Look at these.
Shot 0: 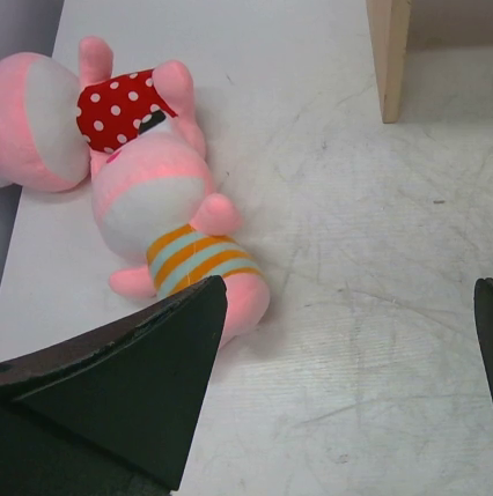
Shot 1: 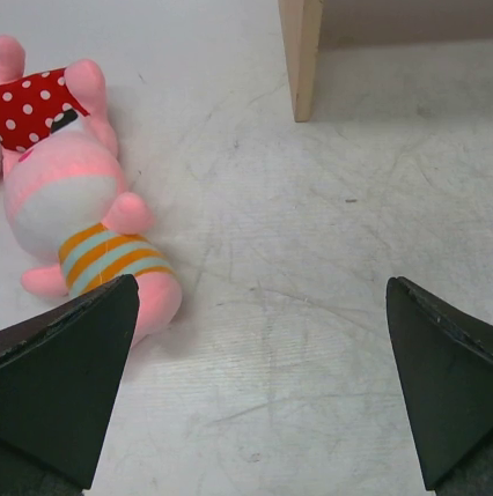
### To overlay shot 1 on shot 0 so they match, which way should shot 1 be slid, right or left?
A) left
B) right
B) right

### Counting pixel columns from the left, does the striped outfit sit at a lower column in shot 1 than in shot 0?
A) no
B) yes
B) yes

